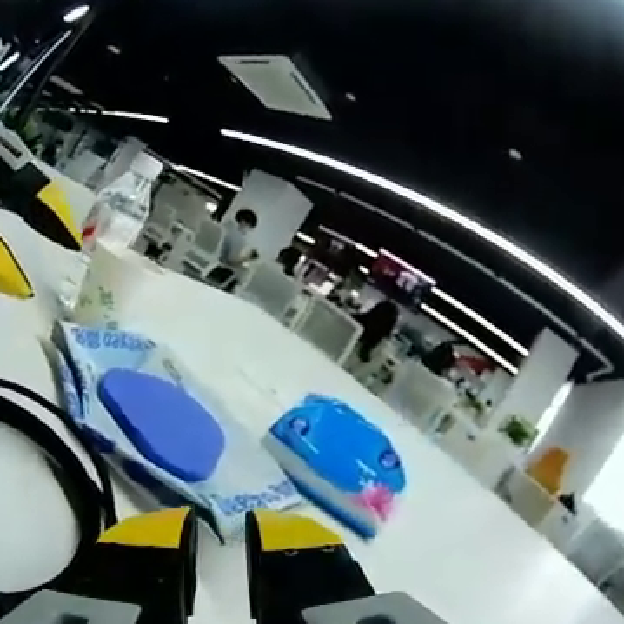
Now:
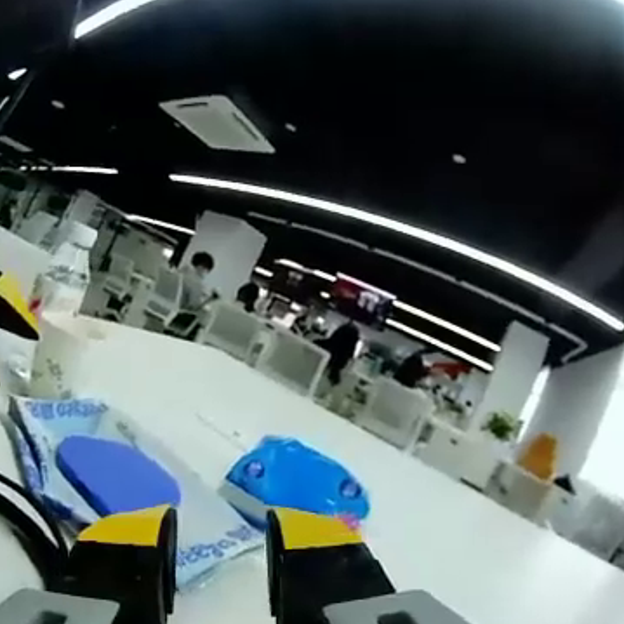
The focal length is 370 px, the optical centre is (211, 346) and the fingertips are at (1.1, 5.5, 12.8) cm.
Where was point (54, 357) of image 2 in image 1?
[106, 284]
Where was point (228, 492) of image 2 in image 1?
[271, 446]
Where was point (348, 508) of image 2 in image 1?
[384, 480]
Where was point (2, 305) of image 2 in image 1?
[48, 214]
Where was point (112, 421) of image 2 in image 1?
[158, 358]
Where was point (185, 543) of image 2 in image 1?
[231, 491]
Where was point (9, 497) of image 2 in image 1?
[47, 422]
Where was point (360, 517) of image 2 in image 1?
[395, 490]
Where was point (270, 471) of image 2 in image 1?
[314, 430]
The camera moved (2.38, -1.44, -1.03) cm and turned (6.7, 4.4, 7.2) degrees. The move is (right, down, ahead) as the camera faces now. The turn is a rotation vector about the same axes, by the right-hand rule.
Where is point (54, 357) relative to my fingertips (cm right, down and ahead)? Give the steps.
In image 1: (106, 284)
Lens distortion: too large to triangulate
Depth by eye ≈ 32.1 cm
Right of the camera ≈ -14.5 cm
Down from the camera ≈ 1.0 cm
Offset = (right, down, depth) - fingertips = (-14.5, 1.0, 32.1) - (1.1, 5.5, 12.8) = (-15.6, -4.5, 19.3) cm
Between the fingers? no
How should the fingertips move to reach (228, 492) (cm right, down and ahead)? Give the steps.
In image 1: (271, 446)
Lens distortion: small
With the camera's turn undone = (271, 446) rotated by (-6.7, -4.4, -7.2) degrees = (259, 486)
Parallax in x = 259 - 228 = 31 px
Pixels from centre = 259 - 211 = 48 px
Depth = (focal length × move right - pixels from centre × move ahead) / parallax = (370 × 2.38 - 48 × (-1.03)) / 31 = (880.6 - (-49.44)) / 31 = 930.04 / 31 = 30.0 cm
Right of the camera ≈ 1.5 cm
Down from the camera ≈ 12.5 cm
Offset = (right, down, depth) - fingertips = (1.5, 12.5, 30.0) - (1.1, 5.5, 12.8) = (0.4, 7.0, 17.2) cm
Between the fingers? no
